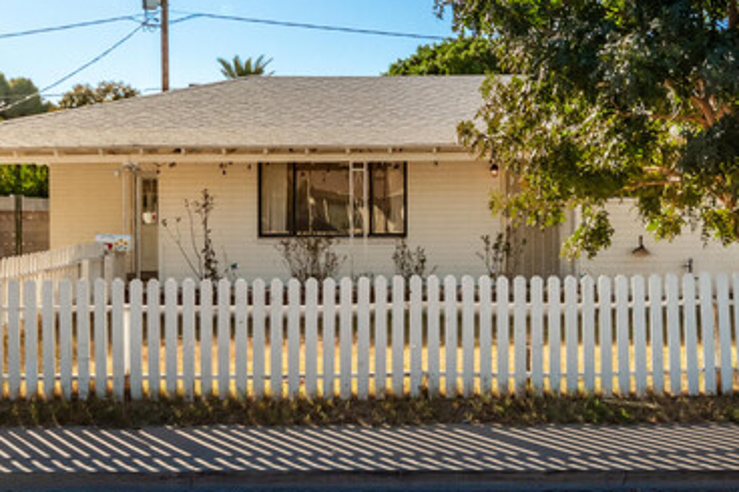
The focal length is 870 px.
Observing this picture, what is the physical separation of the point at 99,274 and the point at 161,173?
2684 mm

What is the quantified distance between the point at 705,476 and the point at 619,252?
1025 cm

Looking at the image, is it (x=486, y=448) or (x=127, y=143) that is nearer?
(x=486, y=448)

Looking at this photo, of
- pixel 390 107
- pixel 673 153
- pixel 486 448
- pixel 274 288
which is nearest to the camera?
pixel 486 448

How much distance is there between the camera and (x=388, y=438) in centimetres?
711

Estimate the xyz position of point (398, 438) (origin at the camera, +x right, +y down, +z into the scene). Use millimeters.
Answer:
(245, 1556, 7100)

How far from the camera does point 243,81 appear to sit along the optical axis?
2010 cm

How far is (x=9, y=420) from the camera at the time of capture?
25.8 ft

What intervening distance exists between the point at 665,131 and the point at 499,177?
548 centimetres

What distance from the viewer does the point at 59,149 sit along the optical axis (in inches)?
591

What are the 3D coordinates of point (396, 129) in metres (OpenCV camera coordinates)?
(0.49, -2.06, 15.28)

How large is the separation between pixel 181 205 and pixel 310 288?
8978mm

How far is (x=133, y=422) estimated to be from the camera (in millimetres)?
7732

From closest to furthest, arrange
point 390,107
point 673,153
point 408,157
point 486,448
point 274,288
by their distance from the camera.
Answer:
point 486,448 → point 274,288 → point 673,153 → point 408,157 → point 390,107

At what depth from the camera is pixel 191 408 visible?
8.05 metres

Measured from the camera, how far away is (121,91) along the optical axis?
42881 mm

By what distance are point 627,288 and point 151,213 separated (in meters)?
11.6

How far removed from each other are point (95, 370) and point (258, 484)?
2.78 m

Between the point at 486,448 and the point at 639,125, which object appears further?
the point at 639,125

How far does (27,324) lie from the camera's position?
8278 mm

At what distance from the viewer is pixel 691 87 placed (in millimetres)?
8002

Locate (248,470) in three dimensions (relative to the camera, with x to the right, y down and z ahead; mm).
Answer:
(-846, 1589, 6346)

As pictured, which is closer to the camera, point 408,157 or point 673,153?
point 673,153
